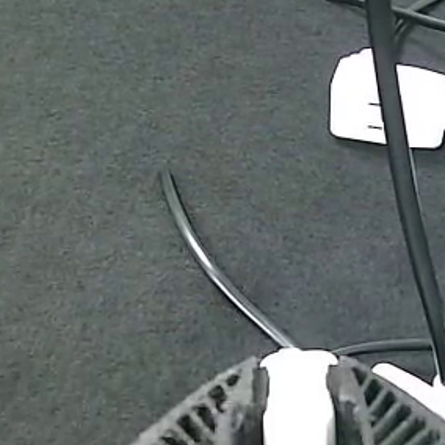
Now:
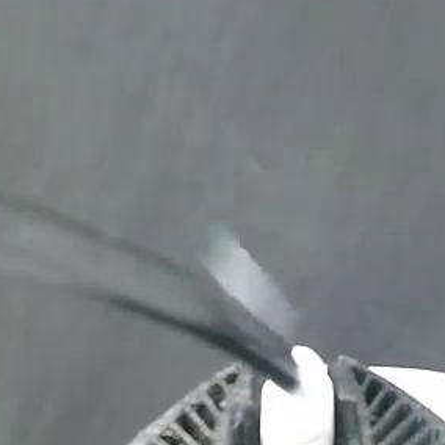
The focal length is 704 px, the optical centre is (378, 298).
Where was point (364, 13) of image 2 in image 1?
[188, 107]
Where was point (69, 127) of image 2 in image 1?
out of view
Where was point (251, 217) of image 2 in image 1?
[116, 266]
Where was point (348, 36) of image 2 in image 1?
[178, 125]
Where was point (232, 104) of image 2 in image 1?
[91, 188]
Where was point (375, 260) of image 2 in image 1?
[220, 278]
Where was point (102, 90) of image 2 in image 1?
out of view
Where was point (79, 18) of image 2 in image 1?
out of view
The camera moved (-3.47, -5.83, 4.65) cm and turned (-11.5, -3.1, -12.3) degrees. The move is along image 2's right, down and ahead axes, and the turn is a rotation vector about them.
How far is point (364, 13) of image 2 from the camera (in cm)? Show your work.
In image 1: (188, 107)
Lens distortion: small
Without the rotation = (188, 107) rotated by (11.5, 3.1, 12.3) degrees = (278, -87)
Shift in y = -87 - 13 = -100 px
Pixels from centre = -87 - 298 = -385 px
Depth = (focal length × move down - pixels from centre × move ahead) / shift = (704 × (-5.83) - (-385) × 4.65) / (-100) = (-4104.32 - (-1790.25)) / (-100) = -2314.07 / (-100) = 23.1 cm
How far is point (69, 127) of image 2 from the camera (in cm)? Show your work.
In image 1: out of view, so can't triangulate
Depth ≈ 21.5 cm
